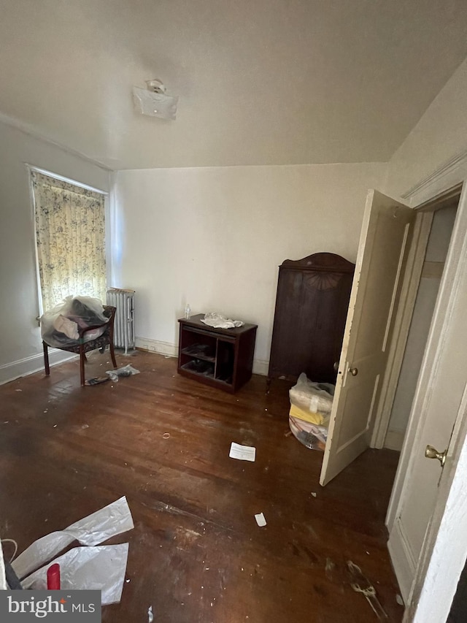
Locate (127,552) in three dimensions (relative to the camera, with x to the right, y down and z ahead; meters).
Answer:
(-0.52, 1.19, 1.21)

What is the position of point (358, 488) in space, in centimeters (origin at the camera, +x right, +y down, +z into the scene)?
(85, 121, 167)

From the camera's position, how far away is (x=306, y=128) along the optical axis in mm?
2076

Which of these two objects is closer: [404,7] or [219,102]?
[404,7]

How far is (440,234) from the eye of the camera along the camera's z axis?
175 cm

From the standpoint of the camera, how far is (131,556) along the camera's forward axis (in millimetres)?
1194

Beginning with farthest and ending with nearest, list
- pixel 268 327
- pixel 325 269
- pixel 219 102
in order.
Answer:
pixel 268 327, pixel 325 269, pixel 219 102

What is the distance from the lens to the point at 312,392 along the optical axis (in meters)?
2.15

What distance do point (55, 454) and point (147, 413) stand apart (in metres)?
0.72

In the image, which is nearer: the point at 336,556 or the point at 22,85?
the point at 336,556

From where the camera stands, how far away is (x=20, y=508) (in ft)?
4.53

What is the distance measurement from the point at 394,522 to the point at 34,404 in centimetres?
293

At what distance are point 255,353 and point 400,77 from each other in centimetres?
275

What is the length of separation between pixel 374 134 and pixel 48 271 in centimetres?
367

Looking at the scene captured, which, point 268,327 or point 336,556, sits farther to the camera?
point 268,327

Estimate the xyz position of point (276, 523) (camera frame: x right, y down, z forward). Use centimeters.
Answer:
(25, 122, 141)

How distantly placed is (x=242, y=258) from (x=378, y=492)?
102 inches

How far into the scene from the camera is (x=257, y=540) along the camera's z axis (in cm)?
131

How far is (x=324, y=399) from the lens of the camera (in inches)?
80.5

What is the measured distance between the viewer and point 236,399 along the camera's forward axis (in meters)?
2.65

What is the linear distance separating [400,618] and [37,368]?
12.0 ft

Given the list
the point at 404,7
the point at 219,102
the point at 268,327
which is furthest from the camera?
the point at 268,327

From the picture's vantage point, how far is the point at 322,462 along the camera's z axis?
6.17ft
